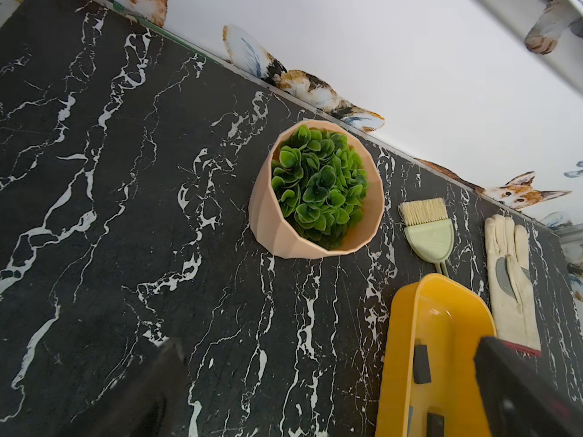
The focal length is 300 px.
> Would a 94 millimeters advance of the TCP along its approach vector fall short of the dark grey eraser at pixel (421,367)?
yes
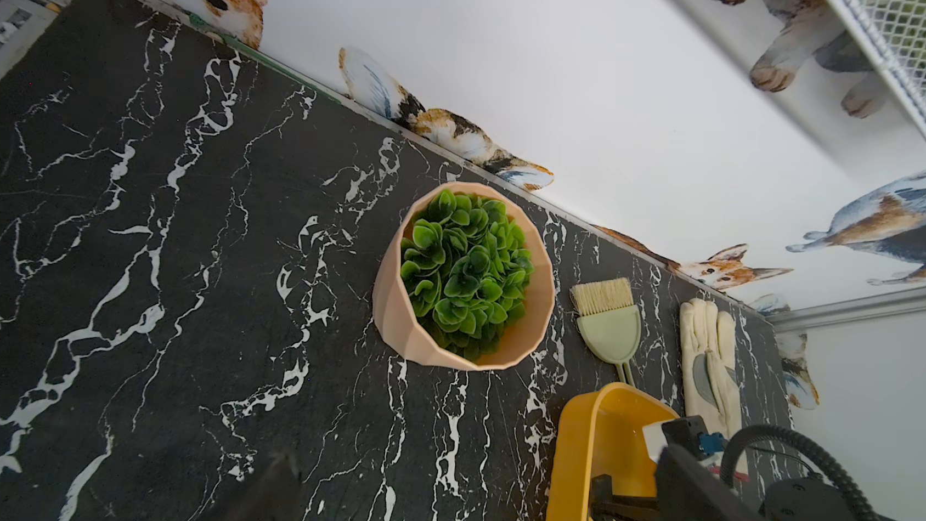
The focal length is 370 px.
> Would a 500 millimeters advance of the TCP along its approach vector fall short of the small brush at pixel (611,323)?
no
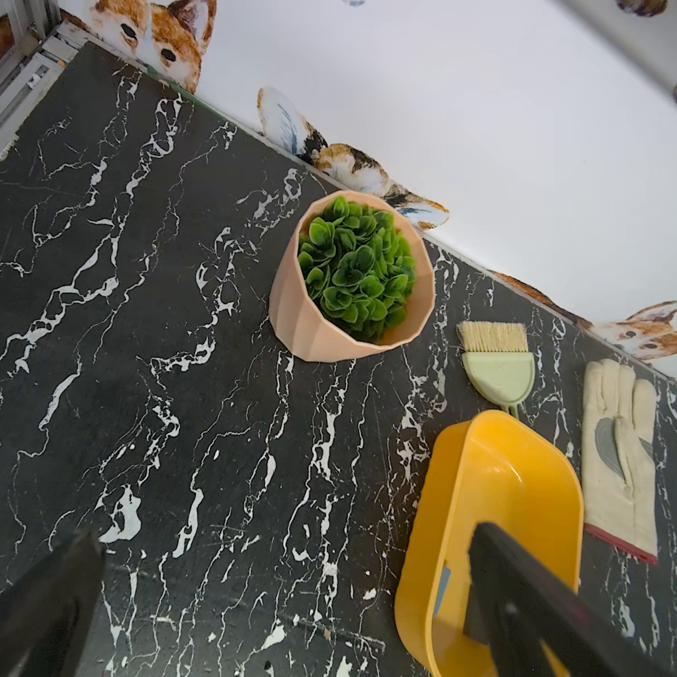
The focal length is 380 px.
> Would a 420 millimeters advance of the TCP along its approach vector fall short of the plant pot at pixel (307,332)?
no
